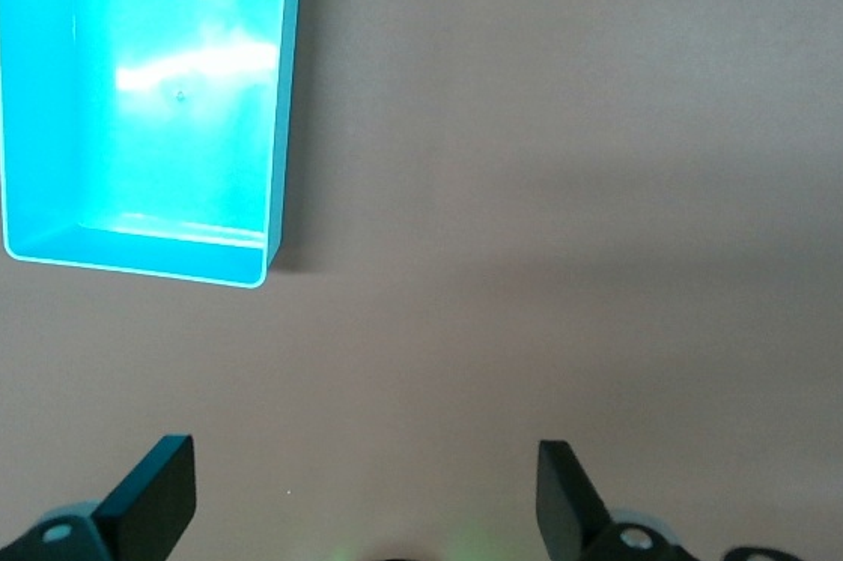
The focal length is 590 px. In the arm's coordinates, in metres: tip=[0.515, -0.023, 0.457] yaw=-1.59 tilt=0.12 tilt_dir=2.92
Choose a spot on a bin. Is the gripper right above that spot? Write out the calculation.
Bin: at (277, 81)
Spot straight below the gripper: (404, 223)
Gap right in the image ≈ -0.108 m
Gap up in the image ≈ 0.140 m
Image right, in the arm's axes = (cos(yaw), sin(yaw)) = (cos(-1.59), sin(-1.59)) = (-0.019, -1.000)
Image up, in the arm's axes = (-sin(yaw), cos(yaw)) = (1.000, -0.019)
Move = gap right × image right + gap up × image up = -0.108 × (-0.019, -1.000) + 0.140 × (1.000, -0.019) = (0.142, 0.105) m
New position = tip + move = (0.515, -0.023) + (0.142, 0.105) = (0.657, 0.082) m
Length of the move = √(0.142² + 0.105²) = 0.177 m
Lined up (within 0.02 m)? 0.177 ≥ 0.02, so no
